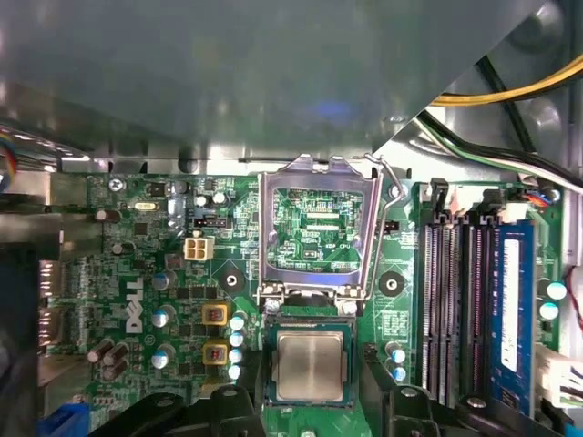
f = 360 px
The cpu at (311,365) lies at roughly 6.4 in from the camera.
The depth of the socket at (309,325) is 6.5 in.
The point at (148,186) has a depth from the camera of 6.7 in.
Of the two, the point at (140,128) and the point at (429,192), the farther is the point at (429,192).
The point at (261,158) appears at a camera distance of 6.8 in.
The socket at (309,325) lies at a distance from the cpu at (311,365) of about 0.7 in.
